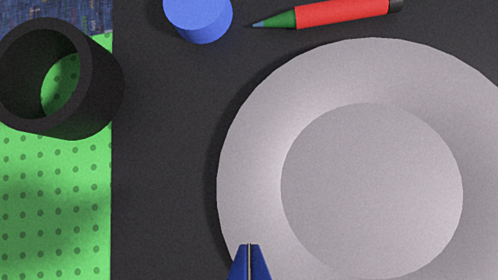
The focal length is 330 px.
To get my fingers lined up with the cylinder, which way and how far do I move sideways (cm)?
The TCP must translate sideways to align with the cylinder, by 4.1 cm left.
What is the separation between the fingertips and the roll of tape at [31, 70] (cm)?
The separation between the fingertips and the roll of tape measures 27.1 cm.
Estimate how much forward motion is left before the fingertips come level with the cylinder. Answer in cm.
Along the tool axis, the cylinder sits beyond the tool tip by 15.5 cm.
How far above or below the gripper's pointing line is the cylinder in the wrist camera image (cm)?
Relative to where the jaws point in the wrist view, the cylinder is 10.8 cm up.
